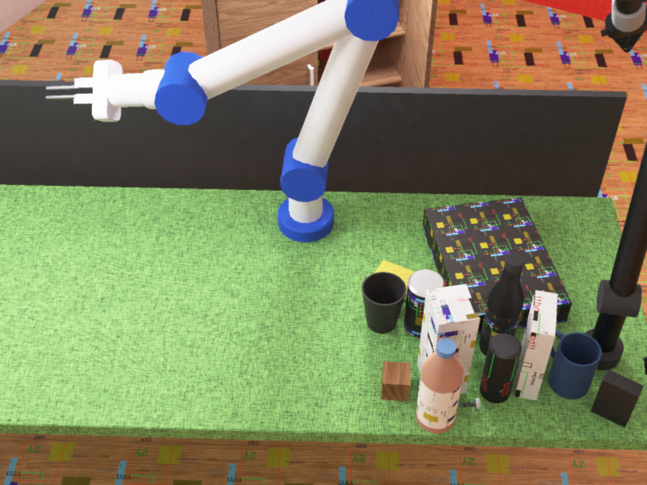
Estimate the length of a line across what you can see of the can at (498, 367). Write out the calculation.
Physical size: about 5.1 cm
Edge pixels: (484, 364), (515, 372)
Size in pixels = sqrt((515 - 484)^2 + (372 - 364)^2) = 32 px
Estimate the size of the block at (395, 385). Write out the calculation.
Physical size: about 6.4 cm
Edge pixels: (395, 399), (396, 362)
Size in pixels = sqrt((396 - 395)^2 + (399 - 362)^2) = 37 px
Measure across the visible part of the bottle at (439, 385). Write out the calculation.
Physical size: about 6.5 cm
Edge pixels: (420, 382), (460, 389)
Size in pixels = sqrt((460 - 420)^2 + (389 - 382)^2) = 41 px
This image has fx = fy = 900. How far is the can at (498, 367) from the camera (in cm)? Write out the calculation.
Distance = focal length * physical size / size in pixels = 900 * 5.1 / 32 = 143.4 cm
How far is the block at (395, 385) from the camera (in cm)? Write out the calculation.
Distance = focal length * physical size / size in pixels = 900 * 6.4 / 37 = 155.7 cm
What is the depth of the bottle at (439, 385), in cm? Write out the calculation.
Distance = focal length * physical size / size in pixels = 900 * 6.5 / 41 = 142.7 cm
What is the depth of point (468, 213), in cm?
180.3
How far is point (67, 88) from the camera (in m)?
1.643
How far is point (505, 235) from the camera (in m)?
1.760
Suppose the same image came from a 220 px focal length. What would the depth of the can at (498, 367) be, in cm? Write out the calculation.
Distance = focal length * physical size / size in pixels = 220 * 5.1 / 32 = 35.1 cm
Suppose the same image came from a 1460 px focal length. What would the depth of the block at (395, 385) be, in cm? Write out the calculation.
Distance = focal length * physical size / size in pixels = 1460 * 6.4 / 37 = 252.5 cm
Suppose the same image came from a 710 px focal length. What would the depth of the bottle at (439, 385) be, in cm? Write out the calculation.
Distance = focal length * physical size / size in pixels = 710 * 6.5 / 41 = 112.6 cm
